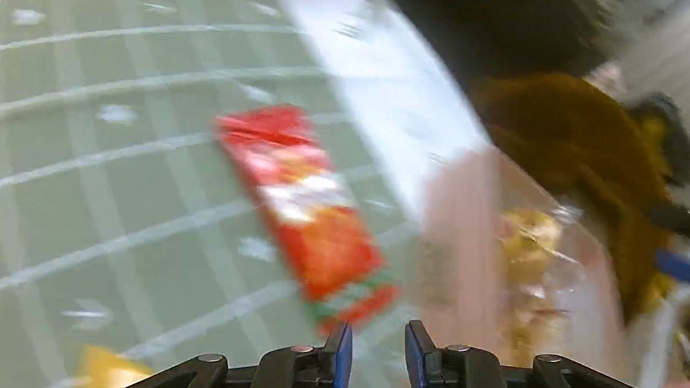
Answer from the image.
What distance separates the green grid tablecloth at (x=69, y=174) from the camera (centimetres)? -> about 15.4 centimetres
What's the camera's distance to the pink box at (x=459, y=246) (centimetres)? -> about 26.5 centimetres
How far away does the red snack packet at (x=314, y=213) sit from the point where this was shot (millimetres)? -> about 229 millimetres
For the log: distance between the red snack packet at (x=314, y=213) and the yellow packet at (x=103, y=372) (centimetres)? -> about 13.8 centimetres
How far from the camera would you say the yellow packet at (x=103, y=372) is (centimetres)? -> about 13.2 centimetres
